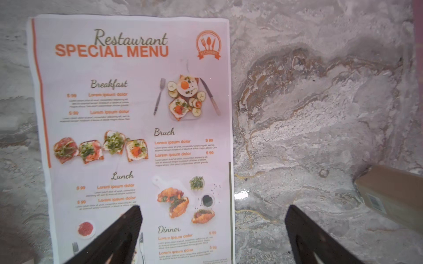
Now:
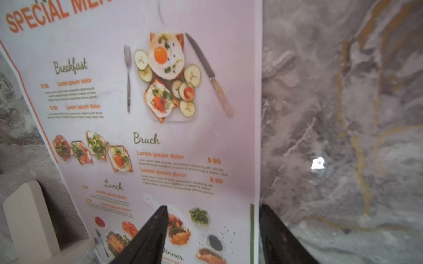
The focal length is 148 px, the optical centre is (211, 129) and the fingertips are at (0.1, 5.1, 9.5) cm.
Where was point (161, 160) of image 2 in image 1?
[173, 145]
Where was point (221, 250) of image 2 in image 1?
[211, 205]
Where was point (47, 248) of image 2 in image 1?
out of view
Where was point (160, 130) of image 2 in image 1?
[176, 125]
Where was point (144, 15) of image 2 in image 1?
[178, 66]
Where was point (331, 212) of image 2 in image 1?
[239, 170]
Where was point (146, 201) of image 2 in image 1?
[155, 182]
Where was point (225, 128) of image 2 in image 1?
[217, 121]
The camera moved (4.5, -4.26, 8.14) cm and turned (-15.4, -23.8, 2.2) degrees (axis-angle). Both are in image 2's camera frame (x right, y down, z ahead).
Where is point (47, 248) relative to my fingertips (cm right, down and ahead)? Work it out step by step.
Match in image 1: out of view, so can't triangulate
Depth by eye ≈ 17.8 cm
Right of the camera ≈ -19.7 cm
Down from the camera ≈ 13.4 cm
Offset = (right, down, depth) - fingertips = (-19.7, 13.4, 17.8) - (0.1, 5.1, 9.5) = (-19.8, 8.3, 8.3) cm
Between the fingers? no
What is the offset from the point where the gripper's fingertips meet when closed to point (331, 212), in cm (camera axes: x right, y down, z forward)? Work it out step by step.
Match in image 1: (239, 170)
Lens distortion: small
With the camera's turn undone = (239, 170) rotated by (15.4, 23.8, -2.2) degrees = (311, 130)
Parallax in y = 130 - 212 = -82 px
Pixels from centre = 130 - 129 = 1 px
Depth = (focal length · move down - pixels from centre · move ahead) / parallax = (148 · (-4.26) - 1 · 8.14) / (-82) = (-630.48 - 8.14) / (-82) = -638.62 / (-82) = 7.8 cm
Right of the camera ≈ 6.3 cm
Down from the camera ≈ 4.1 cm
Offset = (right, down, depth) - fingertips = (6.3, 4.1, 7.8) - (0.1, 5.1, 9.5) = (6.2, -1.0, -1.7) cm
Between the fingers? no
